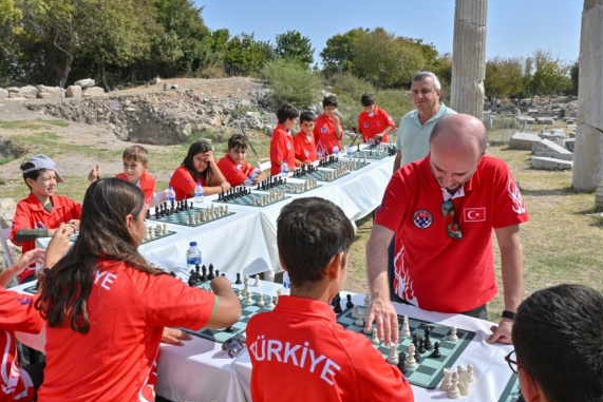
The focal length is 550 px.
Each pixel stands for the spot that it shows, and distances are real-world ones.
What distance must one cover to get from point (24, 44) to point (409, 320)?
36396 millimetres

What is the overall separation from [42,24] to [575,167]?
29.9 meters

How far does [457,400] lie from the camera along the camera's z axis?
7.42 feet

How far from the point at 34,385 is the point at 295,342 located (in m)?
2.06

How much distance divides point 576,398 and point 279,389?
948mm

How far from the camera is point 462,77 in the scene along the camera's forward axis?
9774 millimetres

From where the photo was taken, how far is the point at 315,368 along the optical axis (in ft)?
6.14

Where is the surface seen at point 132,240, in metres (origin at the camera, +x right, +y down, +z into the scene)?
(-0.80, 0.18, 2.57)

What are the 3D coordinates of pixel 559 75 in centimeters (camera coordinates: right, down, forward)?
(2060, -1006, 4477)

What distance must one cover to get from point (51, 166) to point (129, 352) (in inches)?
123

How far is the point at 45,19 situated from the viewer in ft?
100

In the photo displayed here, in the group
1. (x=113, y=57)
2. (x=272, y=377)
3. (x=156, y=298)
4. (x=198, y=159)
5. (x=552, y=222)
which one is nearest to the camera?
(x=272, y=377)

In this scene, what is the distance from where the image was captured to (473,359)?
2589 mm

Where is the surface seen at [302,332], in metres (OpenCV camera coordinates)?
(0.00, 0.46, 1.92)

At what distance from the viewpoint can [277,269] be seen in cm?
651

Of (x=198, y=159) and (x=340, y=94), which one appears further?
(x=340, y=94)

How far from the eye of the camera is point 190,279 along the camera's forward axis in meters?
3.63

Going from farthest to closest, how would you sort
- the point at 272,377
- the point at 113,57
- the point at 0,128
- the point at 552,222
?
the point at 113,57 → the point at 0,128 → the point at 552,222 → the point at 272,377

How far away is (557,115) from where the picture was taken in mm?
39232

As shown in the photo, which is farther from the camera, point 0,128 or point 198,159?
point 0,128

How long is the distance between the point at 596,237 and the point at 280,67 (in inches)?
908

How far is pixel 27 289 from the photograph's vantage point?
3.63m
